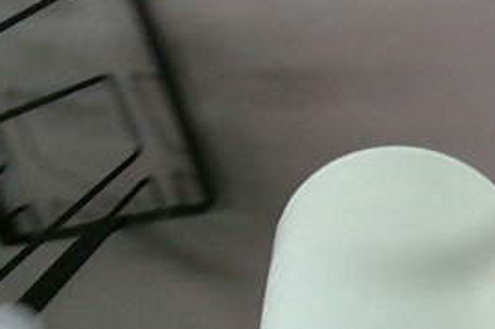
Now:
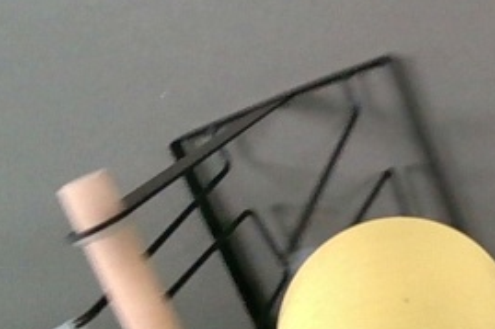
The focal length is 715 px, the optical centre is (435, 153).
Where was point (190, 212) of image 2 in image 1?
out of view
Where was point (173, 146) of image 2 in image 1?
out of view
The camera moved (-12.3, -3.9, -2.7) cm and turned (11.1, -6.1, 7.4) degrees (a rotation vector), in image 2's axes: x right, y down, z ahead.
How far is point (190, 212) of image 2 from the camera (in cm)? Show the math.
Match in image 1: out of view, so can't triangulate
Depth by eye ≈ 39.2 cm
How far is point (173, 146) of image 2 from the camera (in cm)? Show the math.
Match in image 1: out of view, so can't triangulate
Depth by eye ≈ 38.4 cm
